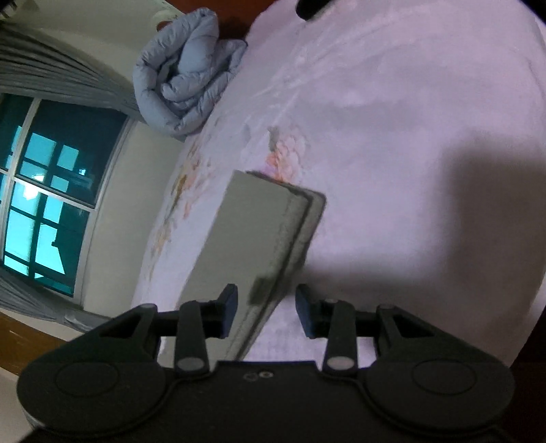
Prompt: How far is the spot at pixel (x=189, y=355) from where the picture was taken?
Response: 60 mm.

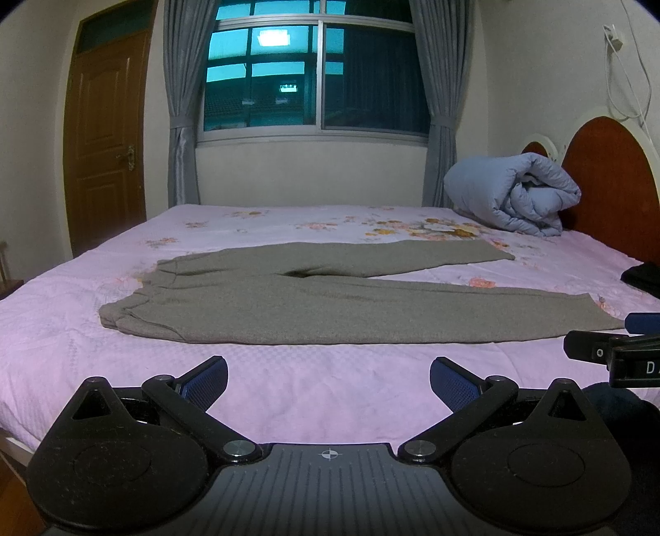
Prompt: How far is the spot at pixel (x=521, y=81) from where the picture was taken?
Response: 1313 mm.

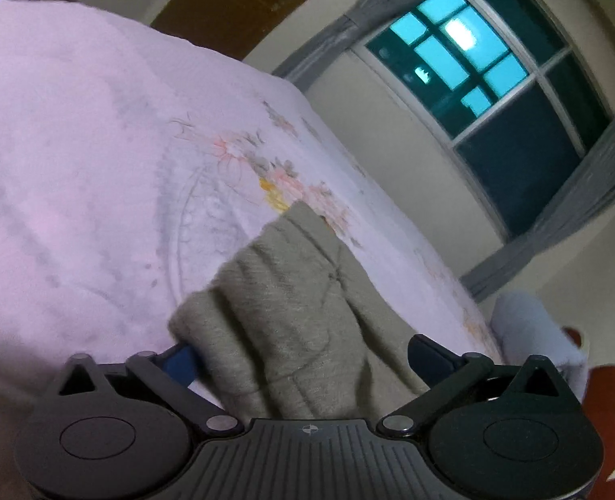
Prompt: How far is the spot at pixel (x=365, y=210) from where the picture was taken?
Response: 544 mm.

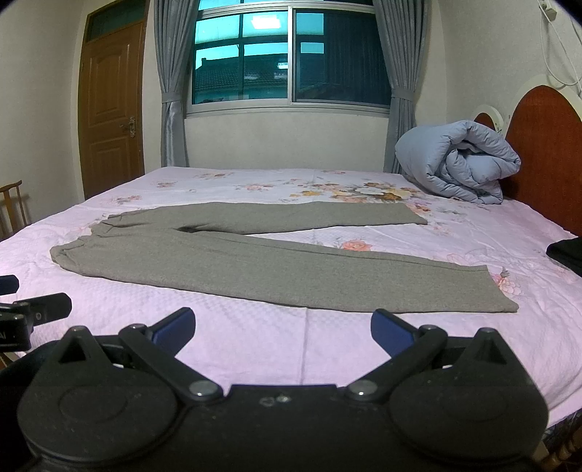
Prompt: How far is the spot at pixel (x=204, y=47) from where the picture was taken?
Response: 1684 mm.

